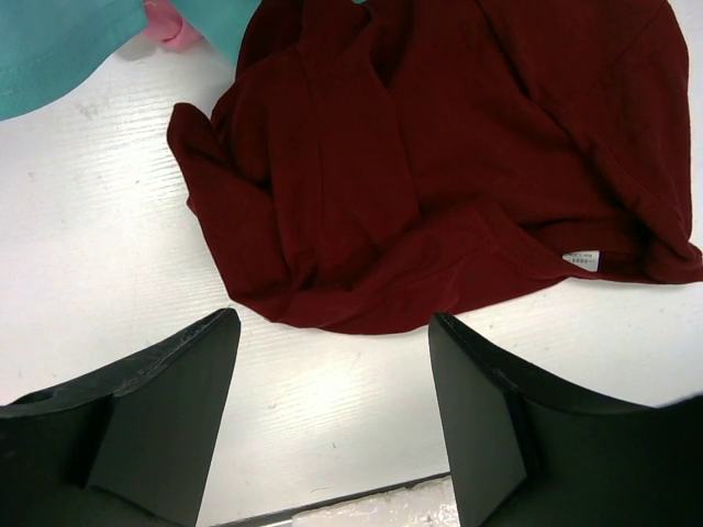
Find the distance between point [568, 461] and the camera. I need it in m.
Looks like 0.056 m.
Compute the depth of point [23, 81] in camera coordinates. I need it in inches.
I'd estimate 5.7 in.
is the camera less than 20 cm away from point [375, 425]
No.
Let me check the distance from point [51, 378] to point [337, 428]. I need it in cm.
They're about 22.0 cm apart.
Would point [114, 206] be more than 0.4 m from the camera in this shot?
No.
